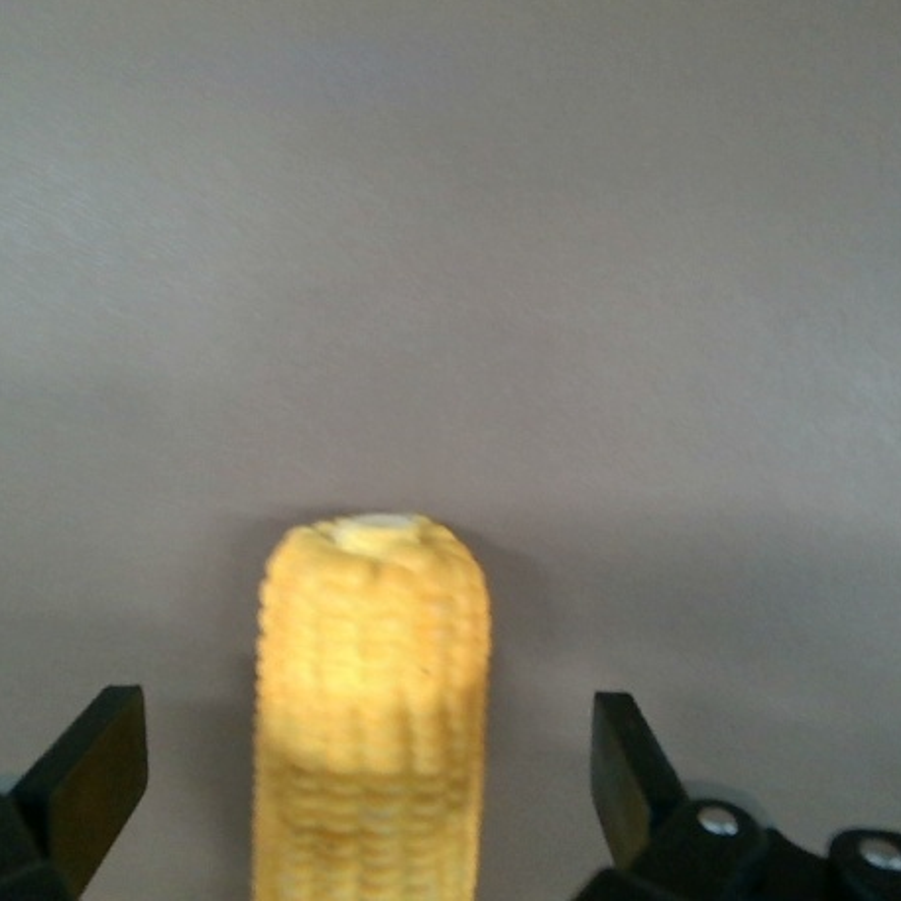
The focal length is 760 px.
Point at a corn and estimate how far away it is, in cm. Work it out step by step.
Pixel: (374, 606)
Endpoints: (257, 706), (485, 711)
Size in the image = sqrt((485 - 257)^2 + (711 - 706)^2) = 228 px
Physical size ≈ 4.7 cm
Distance = focal length * physical size / size in the image = 760 * 4.7 / 228 = 15.7 cm
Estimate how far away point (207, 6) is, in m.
0.180
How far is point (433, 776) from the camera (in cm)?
15.0
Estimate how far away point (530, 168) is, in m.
0.183
